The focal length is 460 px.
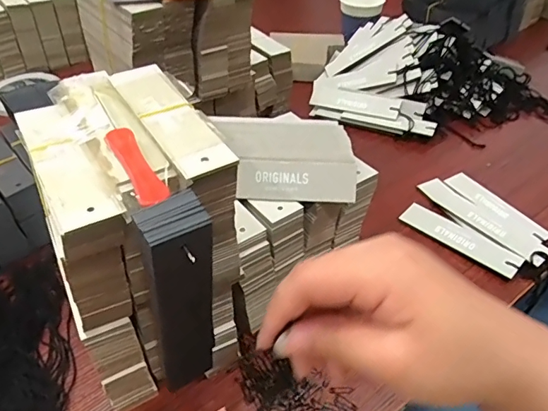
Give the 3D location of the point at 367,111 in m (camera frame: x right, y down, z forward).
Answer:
(0.133, -0.134, 0.654)

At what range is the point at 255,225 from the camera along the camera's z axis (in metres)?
0.362

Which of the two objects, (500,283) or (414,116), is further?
(414,116)

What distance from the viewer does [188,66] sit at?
0.466 metres

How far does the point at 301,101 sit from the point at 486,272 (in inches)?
14.33

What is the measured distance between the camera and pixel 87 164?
10.38 inches

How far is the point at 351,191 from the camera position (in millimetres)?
380

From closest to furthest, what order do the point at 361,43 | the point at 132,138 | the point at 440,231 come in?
the point at 132,138, the point at 440,231, the point at 361,43

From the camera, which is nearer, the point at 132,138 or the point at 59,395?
the point at 132,138

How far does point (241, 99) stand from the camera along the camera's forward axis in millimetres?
543

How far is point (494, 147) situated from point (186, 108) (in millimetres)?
491

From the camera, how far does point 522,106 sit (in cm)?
69.3

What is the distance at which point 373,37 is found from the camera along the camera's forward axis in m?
0.714

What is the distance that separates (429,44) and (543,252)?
33.7 cm

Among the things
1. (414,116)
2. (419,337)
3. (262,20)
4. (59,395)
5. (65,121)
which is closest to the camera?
(419,337)

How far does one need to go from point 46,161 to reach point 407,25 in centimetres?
58.4

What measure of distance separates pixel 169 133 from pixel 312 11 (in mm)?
1507

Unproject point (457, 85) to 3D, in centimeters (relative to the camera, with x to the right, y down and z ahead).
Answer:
(26.6, -17.5, 67.0)

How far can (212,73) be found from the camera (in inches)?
19.15

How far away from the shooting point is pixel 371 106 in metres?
0.656

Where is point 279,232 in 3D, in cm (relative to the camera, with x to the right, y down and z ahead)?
(0.4, 2.2, 37.6)

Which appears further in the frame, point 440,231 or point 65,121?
point 440,231

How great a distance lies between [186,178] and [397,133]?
452mm
